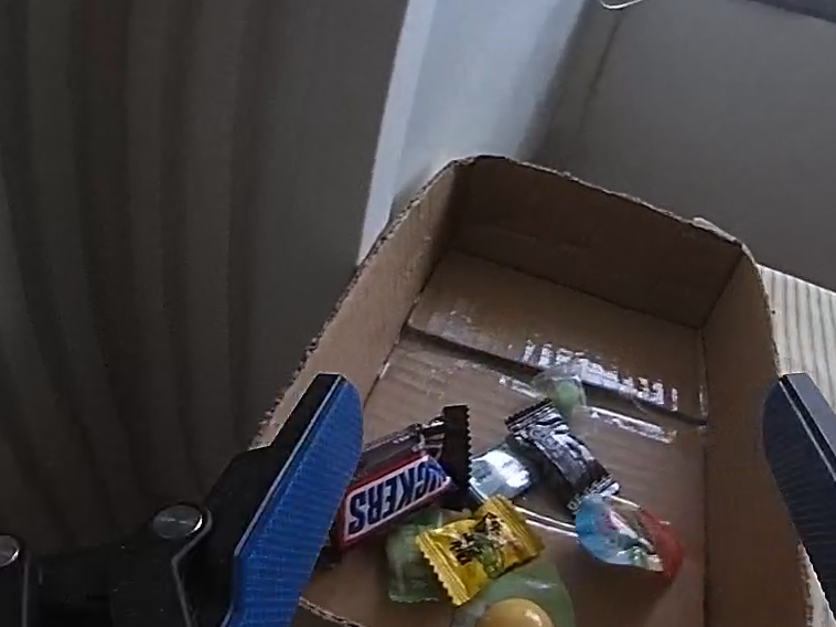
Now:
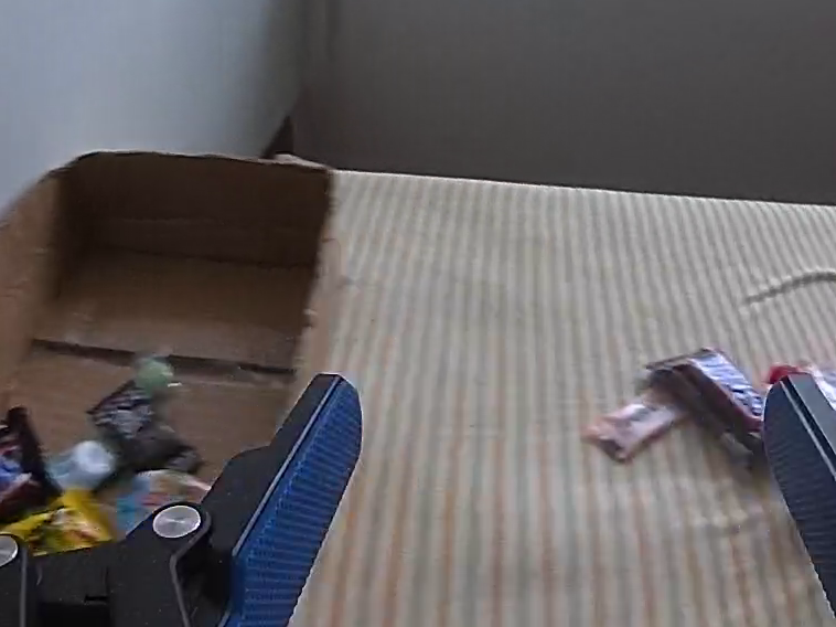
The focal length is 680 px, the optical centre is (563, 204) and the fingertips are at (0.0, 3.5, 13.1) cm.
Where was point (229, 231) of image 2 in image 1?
[615, 271]
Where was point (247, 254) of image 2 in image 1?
[620, 296]
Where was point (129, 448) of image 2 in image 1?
[550, 466]
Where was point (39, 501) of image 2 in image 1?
[452, 506]
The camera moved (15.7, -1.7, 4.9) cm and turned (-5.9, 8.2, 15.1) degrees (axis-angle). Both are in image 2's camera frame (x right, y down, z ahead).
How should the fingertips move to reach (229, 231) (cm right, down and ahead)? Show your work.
Same point in image 1: (615, 271)
Lens distortion: too large to triangulate
Estimated depth ≈ 32.9 cm
Right of the camera ≈ -17.6 cm
Down from the camera ≈ 1.4 cm
Offset = (right, down, depth) - fingertips = (-17.6, 1.4, 32.9) - (0.0, 3.5, 13.1) = (-17.6, -2.1, 19.8) cm
Between the fingers? no
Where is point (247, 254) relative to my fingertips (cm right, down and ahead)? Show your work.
Same point in image 1: (620, 296)
Lens distortion: too large to triangulate
Estimated depth ≈ 33.6 cm
Right of the camera ≈ -16.9 cm
Down from the camera ≈ 2.7 cm
Offset = (right, down, depth) - fingertips = (-16.9, 2.7, 33.6) - (0.0, 3.5, 13.1) = (-16.9, -0.8, 20.5) cm
Between the fingers? no
